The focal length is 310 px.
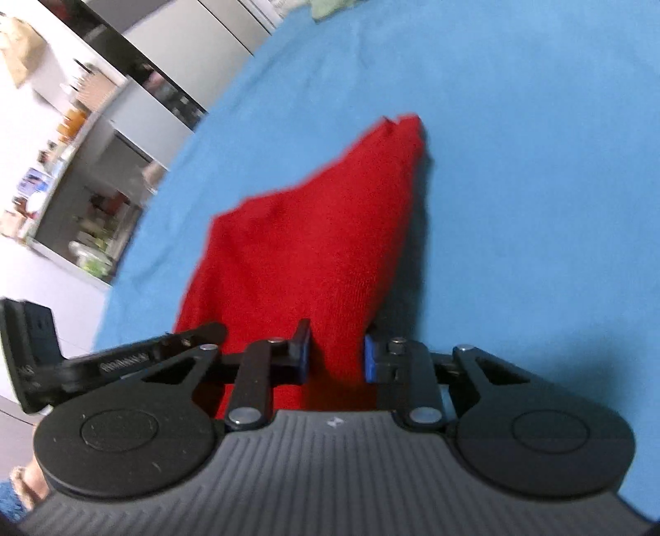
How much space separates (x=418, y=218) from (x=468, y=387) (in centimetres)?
18.0

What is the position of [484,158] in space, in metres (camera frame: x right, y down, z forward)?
(0.125, -0.086, 0.229)

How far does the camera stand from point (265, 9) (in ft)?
3.79

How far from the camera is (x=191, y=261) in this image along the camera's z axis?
39.3cm

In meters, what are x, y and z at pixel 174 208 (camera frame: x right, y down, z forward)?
(-0.304, -0.097, 0.514)

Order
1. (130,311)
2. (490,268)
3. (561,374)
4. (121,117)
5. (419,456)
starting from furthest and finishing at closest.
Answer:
(121,117), (130,311), (490,268), (561,374), (419,456)

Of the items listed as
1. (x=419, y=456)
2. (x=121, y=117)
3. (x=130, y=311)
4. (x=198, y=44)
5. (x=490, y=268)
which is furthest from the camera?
(x=198, y=44)

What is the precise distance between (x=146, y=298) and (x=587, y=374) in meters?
0.52

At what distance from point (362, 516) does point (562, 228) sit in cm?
20.7

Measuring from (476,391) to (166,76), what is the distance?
1.12 m

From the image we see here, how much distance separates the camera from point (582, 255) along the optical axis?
14.8 cm

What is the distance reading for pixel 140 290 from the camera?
0.43 m

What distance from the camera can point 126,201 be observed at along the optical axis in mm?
947

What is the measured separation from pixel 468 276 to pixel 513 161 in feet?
0.36

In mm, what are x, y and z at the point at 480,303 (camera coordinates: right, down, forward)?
(90, 28, 175)

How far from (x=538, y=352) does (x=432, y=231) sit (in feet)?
0.39

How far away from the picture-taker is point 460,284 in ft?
0.62

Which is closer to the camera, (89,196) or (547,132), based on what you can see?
(547,132)

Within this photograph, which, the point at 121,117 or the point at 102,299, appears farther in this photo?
the point at 102,299

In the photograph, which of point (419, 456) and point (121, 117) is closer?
point (419, 456)

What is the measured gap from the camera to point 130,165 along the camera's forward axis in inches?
37.10

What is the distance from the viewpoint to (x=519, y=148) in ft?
0.70

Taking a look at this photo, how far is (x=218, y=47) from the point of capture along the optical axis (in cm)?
97.2
